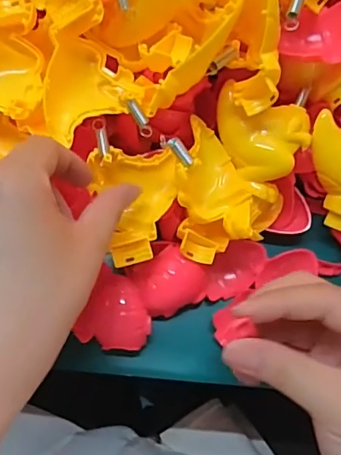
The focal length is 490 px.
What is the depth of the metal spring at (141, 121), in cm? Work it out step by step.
Edge pixels: (130, 99), (149, 137)
Real size ≈ 2.4 cm
Size in the image = sqrt((149 - 130)^2 + (137 - 99)^2) = 42 px
Distance = focal length * real size / size in the image = 490 * 2.4 / 42 = 28.0 cm
